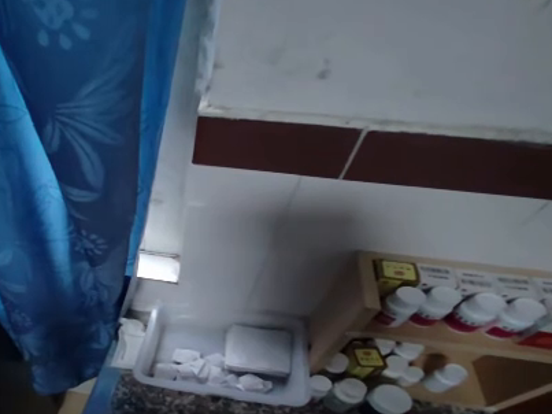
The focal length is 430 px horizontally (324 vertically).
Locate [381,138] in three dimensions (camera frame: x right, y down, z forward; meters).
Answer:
(0.094, -0.084, 0.488)

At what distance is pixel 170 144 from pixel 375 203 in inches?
10.09

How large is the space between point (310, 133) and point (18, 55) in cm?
28.9

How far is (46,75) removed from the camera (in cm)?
28.8

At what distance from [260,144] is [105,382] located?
0.543 m

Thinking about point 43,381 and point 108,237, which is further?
point 43,381

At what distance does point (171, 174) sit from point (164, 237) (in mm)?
173

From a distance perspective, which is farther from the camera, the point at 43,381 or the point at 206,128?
the point at 43,381

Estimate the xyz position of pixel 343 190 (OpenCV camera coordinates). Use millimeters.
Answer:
(70, -22, 538)

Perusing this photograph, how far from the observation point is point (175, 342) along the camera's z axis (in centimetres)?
72.1

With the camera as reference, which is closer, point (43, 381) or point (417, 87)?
point (417, 87)

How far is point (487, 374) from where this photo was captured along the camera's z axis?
82.0cm

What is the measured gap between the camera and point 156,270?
2.259 feet

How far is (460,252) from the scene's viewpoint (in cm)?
61.0

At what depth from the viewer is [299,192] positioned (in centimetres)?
54.2

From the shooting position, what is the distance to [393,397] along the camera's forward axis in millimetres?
632

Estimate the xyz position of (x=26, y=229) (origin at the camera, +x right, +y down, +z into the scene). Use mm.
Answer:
(-302, 30, 481)

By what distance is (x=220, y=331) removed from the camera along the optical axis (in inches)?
29.07

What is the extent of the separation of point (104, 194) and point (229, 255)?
28.9cm

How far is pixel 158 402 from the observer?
0.615 m

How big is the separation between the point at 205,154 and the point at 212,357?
0.459m
